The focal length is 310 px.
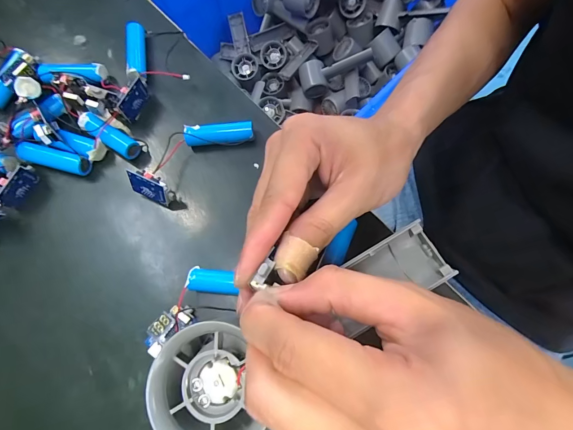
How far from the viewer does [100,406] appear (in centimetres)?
19.1

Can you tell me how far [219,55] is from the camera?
70.5cm

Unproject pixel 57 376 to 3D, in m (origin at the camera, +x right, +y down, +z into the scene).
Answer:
(-0.143, 0.101, 0.196)

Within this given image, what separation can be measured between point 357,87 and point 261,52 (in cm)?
22.2

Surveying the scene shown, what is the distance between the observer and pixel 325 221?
0.156 meters

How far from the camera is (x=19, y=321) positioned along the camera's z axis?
208mm

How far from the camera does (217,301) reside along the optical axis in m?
0.210

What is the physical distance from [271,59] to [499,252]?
0.583 m

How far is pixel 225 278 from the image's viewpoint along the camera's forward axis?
7.92 inches

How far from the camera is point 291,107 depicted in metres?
0.705

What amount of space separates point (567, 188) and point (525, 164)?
6.1cm

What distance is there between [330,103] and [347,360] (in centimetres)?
63.8

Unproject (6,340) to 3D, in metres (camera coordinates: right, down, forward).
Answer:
(-0.181, 0.082, 0.204)

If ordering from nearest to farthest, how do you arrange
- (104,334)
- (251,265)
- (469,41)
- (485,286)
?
(251,265) → (104,334) → (469,41) → (485,286)

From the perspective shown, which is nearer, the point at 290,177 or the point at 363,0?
the point at 290,177

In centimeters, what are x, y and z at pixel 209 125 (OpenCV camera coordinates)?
(-5.6, -6.6, 23.1)

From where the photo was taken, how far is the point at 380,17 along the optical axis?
26.45 inches

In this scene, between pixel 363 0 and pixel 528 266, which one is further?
pixel 363 0

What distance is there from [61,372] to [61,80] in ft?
0.677

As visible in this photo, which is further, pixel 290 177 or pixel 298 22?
pixel 298 22

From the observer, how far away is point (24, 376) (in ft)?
0.642

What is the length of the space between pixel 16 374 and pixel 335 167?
0.764 ft

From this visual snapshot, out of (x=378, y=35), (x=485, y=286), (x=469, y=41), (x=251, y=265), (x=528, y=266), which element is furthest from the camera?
(x=378, y=35)
